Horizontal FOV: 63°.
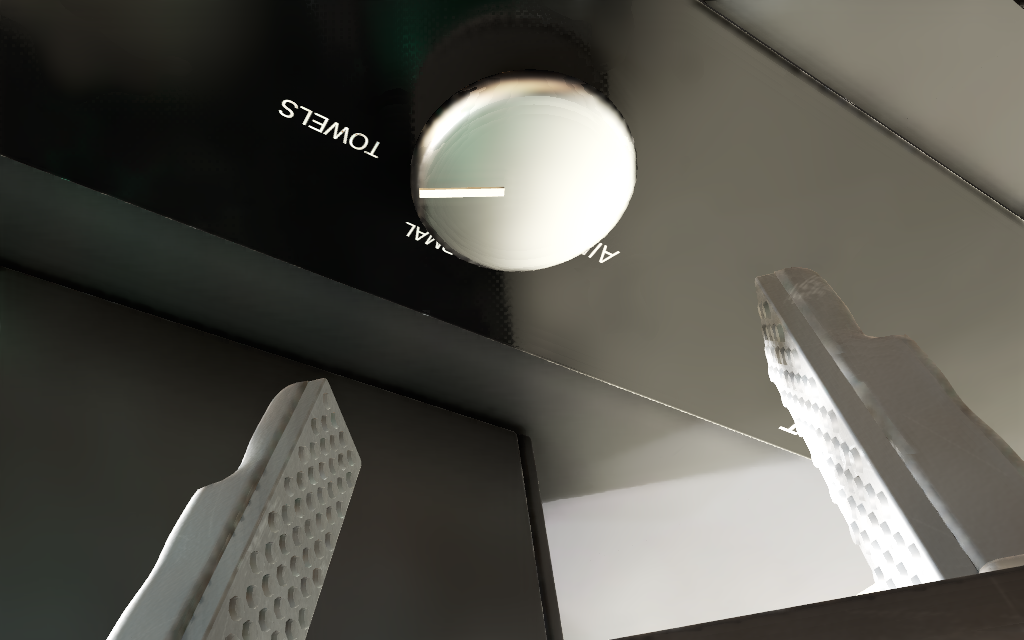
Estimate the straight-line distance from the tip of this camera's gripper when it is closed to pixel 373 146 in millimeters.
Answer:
79

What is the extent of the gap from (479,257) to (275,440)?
7.9cm

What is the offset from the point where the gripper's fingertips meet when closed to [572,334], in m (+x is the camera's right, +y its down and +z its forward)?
(0.012, -0.006, 0.098)

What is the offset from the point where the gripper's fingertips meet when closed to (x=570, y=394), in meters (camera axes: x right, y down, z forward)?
(0.013, 0.015, 0.126)

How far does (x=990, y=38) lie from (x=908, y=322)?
92mm

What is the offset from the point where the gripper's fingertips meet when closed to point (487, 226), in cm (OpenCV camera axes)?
(-1.2, -3.2, 4.1)

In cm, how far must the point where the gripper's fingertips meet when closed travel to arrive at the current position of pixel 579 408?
13.4

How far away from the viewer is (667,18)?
18.5 cm

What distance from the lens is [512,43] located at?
0.185 metres

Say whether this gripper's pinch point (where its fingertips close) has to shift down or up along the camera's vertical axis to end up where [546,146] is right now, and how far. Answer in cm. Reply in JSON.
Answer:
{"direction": "up", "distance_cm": 4.7}

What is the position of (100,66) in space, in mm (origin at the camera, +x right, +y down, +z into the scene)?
(-88, -54, 178)

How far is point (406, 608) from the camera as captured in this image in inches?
8.36

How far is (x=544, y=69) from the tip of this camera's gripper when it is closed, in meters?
0.077

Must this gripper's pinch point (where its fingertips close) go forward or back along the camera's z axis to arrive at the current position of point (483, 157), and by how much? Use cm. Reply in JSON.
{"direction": "forward", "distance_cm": 2.8}

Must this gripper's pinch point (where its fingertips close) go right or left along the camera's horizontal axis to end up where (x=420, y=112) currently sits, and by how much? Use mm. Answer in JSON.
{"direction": "left", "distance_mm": 27}

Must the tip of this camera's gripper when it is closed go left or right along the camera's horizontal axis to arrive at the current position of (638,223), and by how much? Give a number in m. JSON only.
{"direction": "right", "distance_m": 0.028}

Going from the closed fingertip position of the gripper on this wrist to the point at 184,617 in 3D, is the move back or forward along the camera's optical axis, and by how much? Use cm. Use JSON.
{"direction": "back", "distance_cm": 5.2}

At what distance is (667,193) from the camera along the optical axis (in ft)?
0.714

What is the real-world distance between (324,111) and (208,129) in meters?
0.027

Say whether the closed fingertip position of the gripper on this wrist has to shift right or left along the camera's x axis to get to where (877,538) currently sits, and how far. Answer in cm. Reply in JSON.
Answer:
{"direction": "right", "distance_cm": 3.6}
